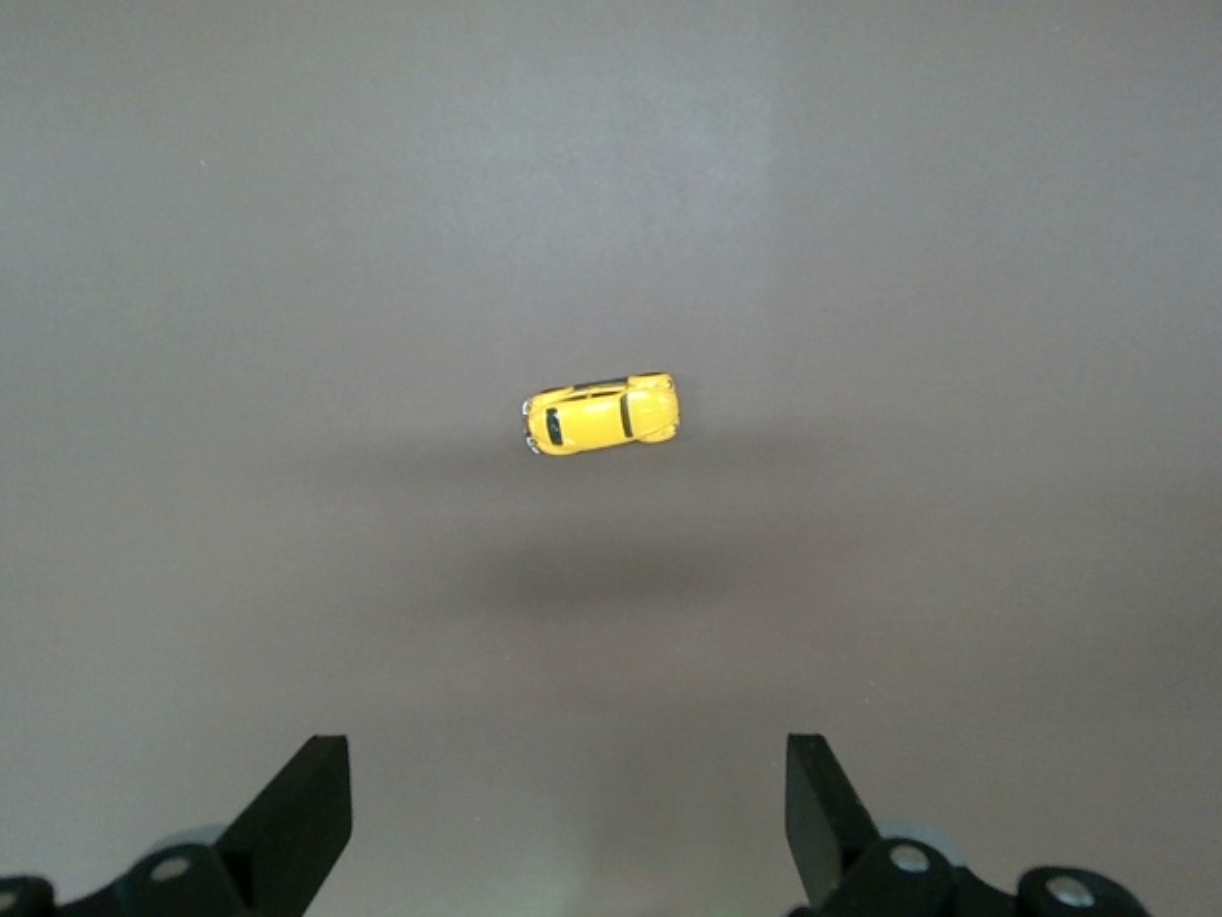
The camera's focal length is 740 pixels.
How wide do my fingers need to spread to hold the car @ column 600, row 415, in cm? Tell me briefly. The breadth of the car @ column 600, row 415 is about 4.7 cm.
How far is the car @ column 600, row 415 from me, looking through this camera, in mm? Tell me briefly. The distance between the lens and the car @ column 600, row 415 is 503 mm.
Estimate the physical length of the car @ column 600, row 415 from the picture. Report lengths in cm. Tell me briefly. The object referred to as the car @ column 600, row 415 is roughly 10.7 cm long.
